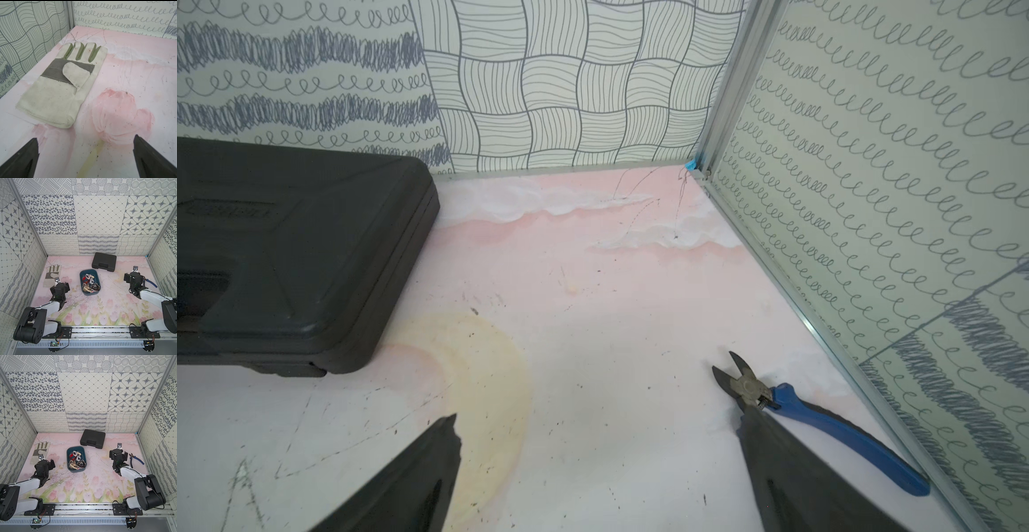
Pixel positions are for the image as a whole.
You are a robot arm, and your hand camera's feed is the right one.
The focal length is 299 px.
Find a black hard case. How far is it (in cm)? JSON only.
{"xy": [293, 257], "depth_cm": 20.1}
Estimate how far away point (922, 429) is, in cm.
27.8
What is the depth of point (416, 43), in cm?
30.2
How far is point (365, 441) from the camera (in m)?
0.196
